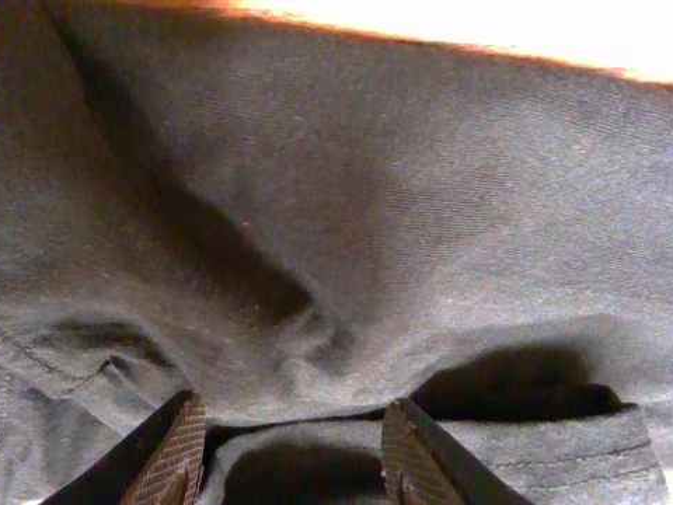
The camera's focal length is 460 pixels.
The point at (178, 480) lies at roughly 0.077m from the camera.
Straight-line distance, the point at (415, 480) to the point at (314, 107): 0.074m.
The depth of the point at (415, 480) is 0.076m.
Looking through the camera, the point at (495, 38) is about 0.093m away.
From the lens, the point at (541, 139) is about 0.105m away.
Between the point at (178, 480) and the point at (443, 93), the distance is 0.091m.
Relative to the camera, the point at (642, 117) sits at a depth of 0.105m.
